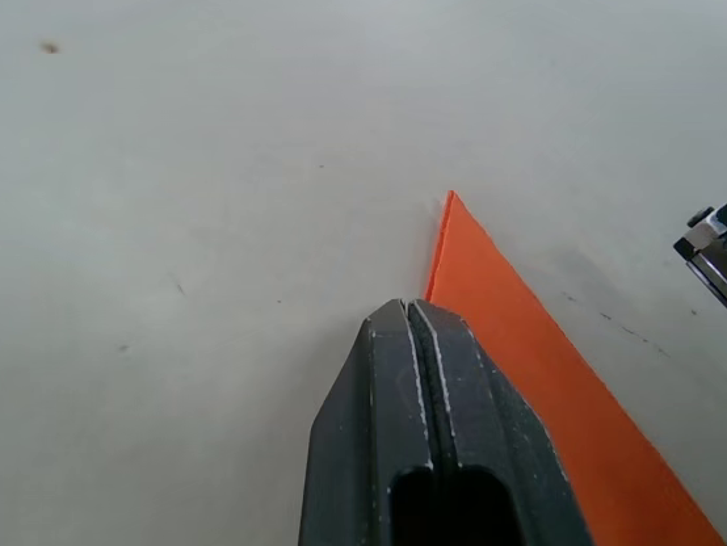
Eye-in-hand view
> how far the surface at (274, 357) from the surface at (238, 373)
I need it in cm.
0.8 cm
> Distance of the surface at (82, 307) from the lens in cm?
9.5 cm
> How far is the surface at (247, 240) from where the picture was taken in cm?
11.5 cm
> Need to know how much deeper the surface at (709, 223) is than the surface at (274, 357). I need it in cm.
2.2 cm
> Please tell me the depth of the surface at (24, 326) as seen from the camera. I need it in cm.
9.1 cm
> Could you check if the surface at (150, 484) is closer to the camera than 3 cm? (yes/no)
no
